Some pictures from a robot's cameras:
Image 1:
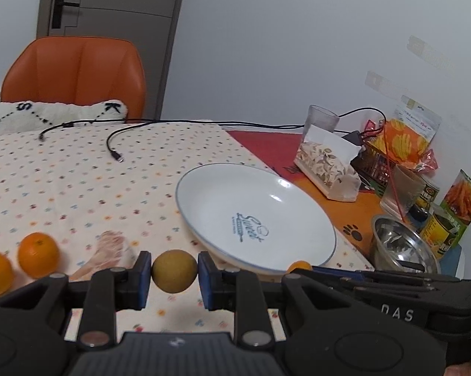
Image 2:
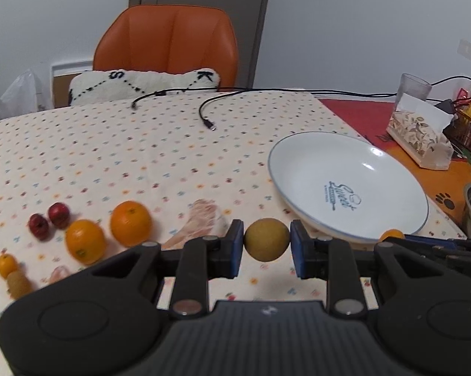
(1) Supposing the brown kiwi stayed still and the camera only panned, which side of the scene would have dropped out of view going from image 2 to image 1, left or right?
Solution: left
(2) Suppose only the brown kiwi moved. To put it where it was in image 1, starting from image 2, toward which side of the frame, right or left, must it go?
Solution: left
